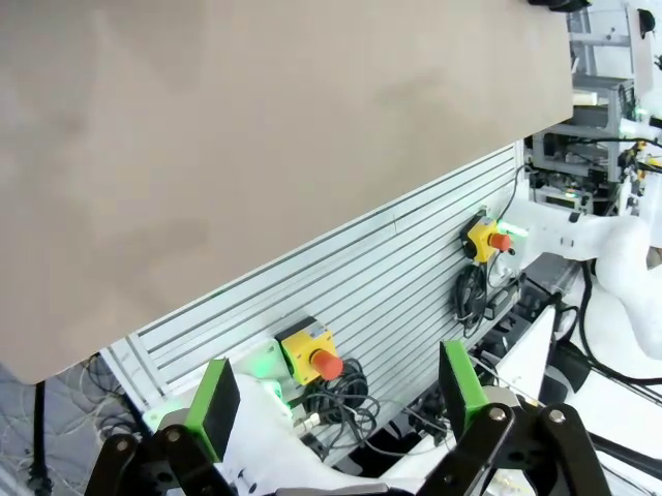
| depth at point column 224, row 82 | 29.9 cm. |
| point column 395, row 40 depth estimate | 40.0 cm. |
| closest between point column 532, row 156 and point column 451, row 374 | Point column 451, row 374. |
| point column 264, row 124 z distance from camera | 33.5 cm. |
| point column 546, row 230 observed depth | 80.7 cm. |
